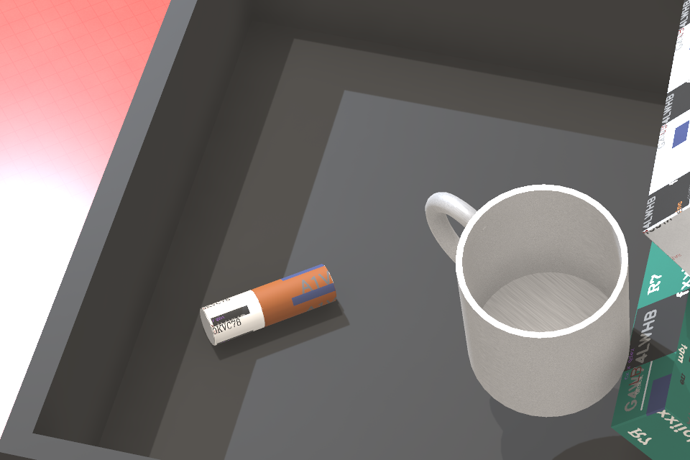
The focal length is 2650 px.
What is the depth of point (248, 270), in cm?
142.5
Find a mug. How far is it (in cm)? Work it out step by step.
Location: (540, 287)
Edge pixels: (463, 315), (627, 265)
Apparent size = √((627 − 463)² + (315 − 265)²) = 171 px
Actual size ≈ 8.1 cm
Distance = focal length × actual size ÷ apparent size = 2650 × 8.1 ÷ 171 = 125.5 cm
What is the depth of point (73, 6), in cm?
154.7
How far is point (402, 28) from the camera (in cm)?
150.9
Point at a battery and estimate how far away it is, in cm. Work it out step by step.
Location: (268, 304)
Edge pixels: (204, 328), (332, 281)
Apparent size = √((332 − 204)² + (328 − 281)²) = 136 px
Actual size ≈ 7.2 cm
Distance = focal length × actual size ÷ apparent size = 2650 × 7.2 ÷ 136 = 140.3 cm
